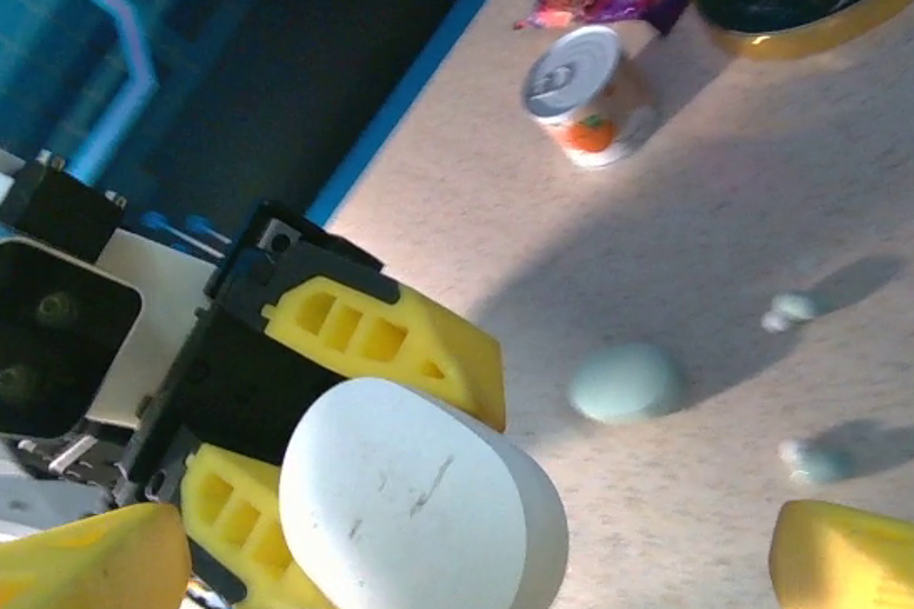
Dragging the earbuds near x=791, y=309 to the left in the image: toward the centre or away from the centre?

toward the centre

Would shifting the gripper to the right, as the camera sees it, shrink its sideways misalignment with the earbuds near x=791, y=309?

yes

